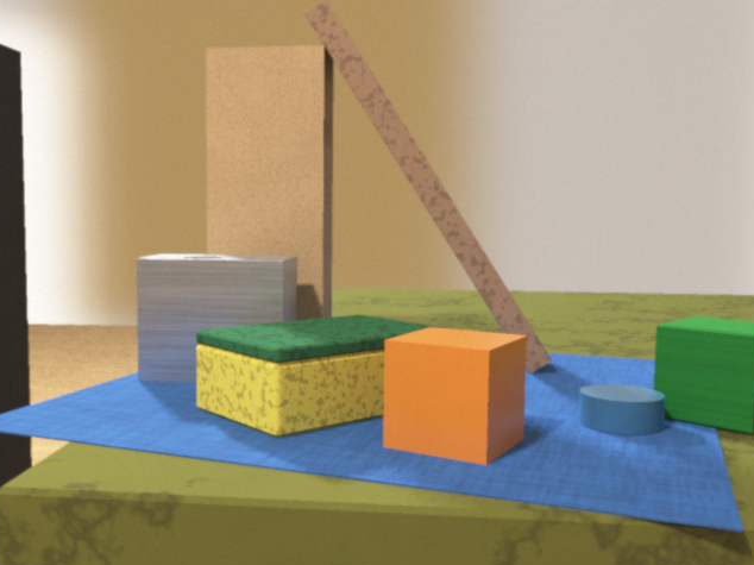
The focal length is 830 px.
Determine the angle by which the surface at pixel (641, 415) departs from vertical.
0 deg
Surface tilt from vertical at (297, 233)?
0 deg
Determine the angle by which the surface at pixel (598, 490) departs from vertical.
90 deg
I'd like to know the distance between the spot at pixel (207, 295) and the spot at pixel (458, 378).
17.7cm
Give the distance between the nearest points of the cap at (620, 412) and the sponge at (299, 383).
6.2cm
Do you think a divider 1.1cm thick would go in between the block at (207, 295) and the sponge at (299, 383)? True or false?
true
